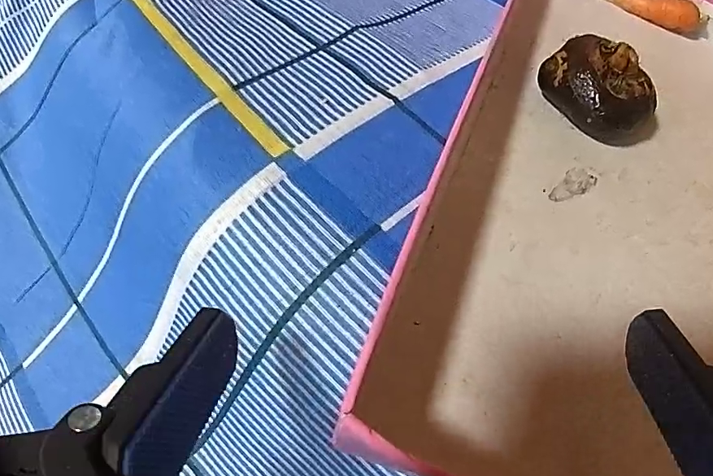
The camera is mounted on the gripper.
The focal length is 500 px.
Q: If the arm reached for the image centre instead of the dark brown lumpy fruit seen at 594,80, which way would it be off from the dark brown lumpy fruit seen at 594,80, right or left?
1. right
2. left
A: 2. left
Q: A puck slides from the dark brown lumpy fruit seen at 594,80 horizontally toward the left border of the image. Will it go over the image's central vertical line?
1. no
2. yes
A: 2. yes
